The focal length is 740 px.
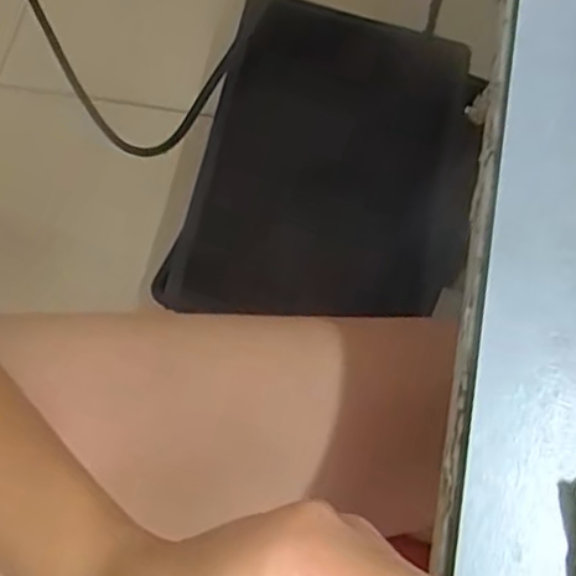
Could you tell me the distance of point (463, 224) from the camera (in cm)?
100.8

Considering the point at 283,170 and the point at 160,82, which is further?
the point at 160,82

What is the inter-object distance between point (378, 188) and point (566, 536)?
2.698 feet

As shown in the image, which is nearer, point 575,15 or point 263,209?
point 575,15

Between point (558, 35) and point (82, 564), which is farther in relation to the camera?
point (558, 35)

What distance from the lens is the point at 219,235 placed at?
1.090 m

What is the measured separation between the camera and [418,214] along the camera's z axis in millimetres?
1029

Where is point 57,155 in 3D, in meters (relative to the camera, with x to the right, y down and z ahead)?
(-0.368, -0.213, 1.174)

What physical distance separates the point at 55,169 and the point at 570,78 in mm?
1018

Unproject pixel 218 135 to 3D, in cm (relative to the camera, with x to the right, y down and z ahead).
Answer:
(-9.7, -21.3, 102.0)

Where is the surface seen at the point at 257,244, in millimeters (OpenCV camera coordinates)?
(-46, -65, 1090)

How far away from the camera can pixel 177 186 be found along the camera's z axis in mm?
1178

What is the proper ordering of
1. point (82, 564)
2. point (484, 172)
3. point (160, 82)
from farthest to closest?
point (160, 82) → point (484, 172) → point (82, 564)

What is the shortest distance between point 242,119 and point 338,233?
0.214 m

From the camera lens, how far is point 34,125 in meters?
1.168

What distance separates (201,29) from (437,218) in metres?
1.095

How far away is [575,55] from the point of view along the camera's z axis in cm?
28.9

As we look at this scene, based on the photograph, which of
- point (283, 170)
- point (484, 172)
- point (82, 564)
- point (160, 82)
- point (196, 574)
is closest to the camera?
point (196, 574)

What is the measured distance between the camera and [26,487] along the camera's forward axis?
24.7 centimetres

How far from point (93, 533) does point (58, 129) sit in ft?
3.407

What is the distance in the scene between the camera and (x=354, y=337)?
0.360 m

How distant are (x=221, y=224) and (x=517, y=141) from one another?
0.816m

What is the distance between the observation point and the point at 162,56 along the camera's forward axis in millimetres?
1927
